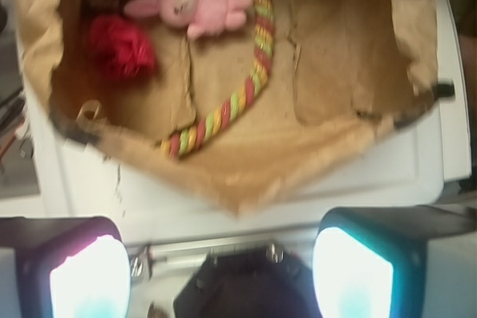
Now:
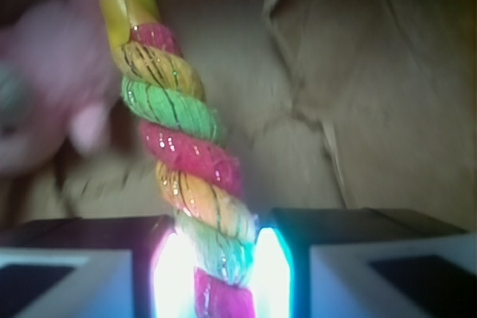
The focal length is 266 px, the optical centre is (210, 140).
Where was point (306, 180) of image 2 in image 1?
[283, 66]
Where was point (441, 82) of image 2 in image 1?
[353, 45]
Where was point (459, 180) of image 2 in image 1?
[345, 87]
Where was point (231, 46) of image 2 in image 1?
[272, 1]
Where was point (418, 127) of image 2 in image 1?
[335, 60]
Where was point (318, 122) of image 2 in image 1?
[295, 43]
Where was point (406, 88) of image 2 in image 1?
[337, 43]
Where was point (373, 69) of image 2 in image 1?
[326, 30]
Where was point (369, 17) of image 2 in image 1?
[333, 8]
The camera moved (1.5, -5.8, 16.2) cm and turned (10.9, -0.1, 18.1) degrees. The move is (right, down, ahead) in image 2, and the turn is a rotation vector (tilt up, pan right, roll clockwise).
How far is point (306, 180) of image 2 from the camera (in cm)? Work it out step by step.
In image 1: (283, 66)
Lens distortion: small
Corrected for the turn = (283, 66) rotated by (-10.9, 0.1, -18.1) degrees = (263, 99)
Parallax in y = 99 - 180 = -81 px
Pixels from centre = 99 - 140 = -41 px
Depth = (focal length * move down - pixels from centre * move ahead) / parallax = (266 * (-5.8) - (-41) * 16.2) / (-81) = (-1542.8 - (-664.2)) / (-81) = -878.6 / (-81) = 10.8 cm
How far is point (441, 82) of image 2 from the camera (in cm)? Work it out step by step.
In image 1: (353, 45)
Lens distortion: too large to triangulate
Depth ~ 10.1 cm
